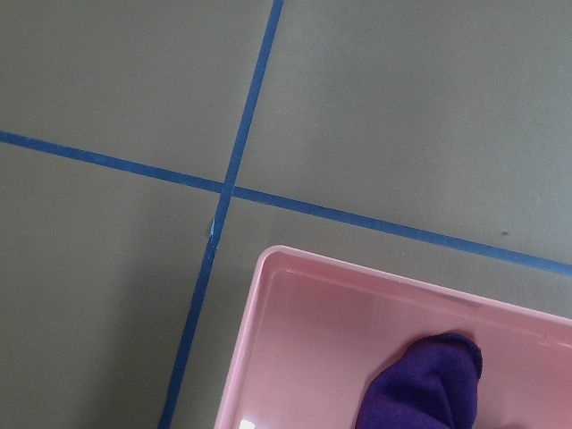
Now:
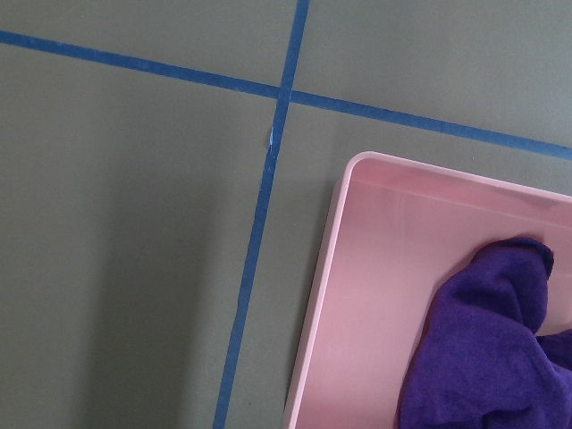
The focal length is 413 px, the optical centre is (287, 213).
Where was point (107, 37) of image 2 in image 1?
[71, 134]
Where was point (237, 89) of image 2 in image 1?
[184, 184]
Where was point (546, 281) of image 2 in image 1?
[476, 380]
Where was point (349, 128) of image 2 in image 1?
[285, 222]
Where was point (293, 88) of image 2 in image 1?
[236, 184]
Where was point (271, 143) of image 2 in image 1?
[212, 233]
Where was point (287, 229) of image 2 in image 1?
[222, 316]
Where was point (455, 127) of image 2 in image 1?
[385, 224]
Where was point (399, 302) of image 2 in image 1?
[330, 397]
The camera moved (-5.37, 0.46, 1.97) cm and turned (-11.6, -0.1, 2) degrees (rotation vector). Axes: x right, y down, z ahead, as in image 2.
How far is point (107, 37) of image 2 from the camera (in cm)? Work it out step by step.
Same point in image 1: (71, 134)
Lens distortion: small
With the camera's turn undone = (71, 134) rotated by (11.6, 0.1, -2) degrees = (55, 51)
Disparity in x = 55 − 107 = -52 px
Pixels from centre = 55 − 287 = -232 px
Depth = (focal length × move right − pixels from centre × move ahead) ÷ disparity = (413 × (-5.37) − (-232) × 1.97) ÷ (-52) = (-2217.81 − (-457.04)) ÷ (-52) = -1760.77 ÷ (-52) = 33.9 cm
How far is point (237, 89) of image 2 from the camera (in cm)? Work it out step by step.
Same point in image 1: (184, 184)
Lens distortion: small
With the camera's turn undone = (184, 184) rotated by (11.6, 0.1, -2) degrees = (179, 101)
Disparity in x = 179 − 237 = -58 px
Pixels from centre = 179 − 287 = -108 px
Depth = (focal length × move right − pixels from centre × move ahead) ÷ disparity = (413 × (-5.37) − (-108) × 1.97) ÷ (-58) = (-2217.81 − (-212.76)) ÷ (-58) = -2005.05 ÷ (-58) = 34.6 cm
